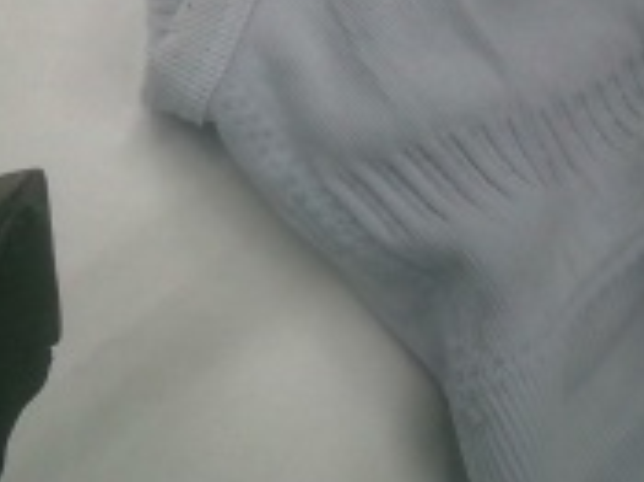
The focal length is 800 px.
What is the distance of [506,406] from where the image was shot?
5.97 inches

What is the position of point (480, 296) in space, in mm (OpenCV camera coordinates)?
(29, 10, 148)

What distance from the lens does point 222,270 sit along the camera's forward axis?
0.16 metres

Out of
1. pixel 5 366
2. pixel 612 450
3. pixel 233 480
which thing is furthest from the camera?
pixel 612 450

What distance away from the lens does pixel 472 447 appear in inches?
5.92

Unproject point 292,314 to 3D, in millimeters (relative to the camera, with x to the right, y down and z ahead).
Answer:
(-6, 14, 158)

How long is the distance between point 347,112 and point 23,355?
0.08 m

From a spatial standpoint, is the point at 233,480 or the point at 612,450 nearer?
the point at 233,480

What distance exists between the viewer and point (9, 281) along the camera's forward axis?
8.2 cm

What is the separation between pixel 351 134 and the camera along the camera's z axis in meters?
0.14

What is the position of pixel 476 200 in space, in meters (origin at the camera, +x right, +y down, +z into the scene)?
(0.028, -0.008, 0.147)

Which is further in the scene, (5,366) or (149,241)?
(149,241)

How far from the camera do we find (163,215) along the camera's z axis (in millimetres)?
158

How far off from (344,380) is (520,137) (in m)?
0.06

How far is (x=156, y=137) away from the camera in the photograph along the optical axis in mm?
162

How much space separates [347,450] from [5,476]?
60mm

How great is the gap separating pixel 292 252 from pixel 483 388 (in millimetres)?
45

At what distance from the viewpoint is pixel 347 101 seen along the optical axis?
0.14 metres

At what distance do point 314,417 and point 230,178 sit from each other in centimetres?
5.0

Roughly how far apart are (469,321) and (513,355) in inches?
0.43

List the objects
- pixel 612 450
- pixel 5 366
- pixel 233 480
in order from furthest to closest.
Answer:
1. pixel 612 450
2. pixel 233 480
3. pixel 5 366

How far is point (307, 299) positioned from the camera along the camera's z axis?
0.16 meters

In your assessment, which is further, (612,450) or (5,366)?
(612,450)
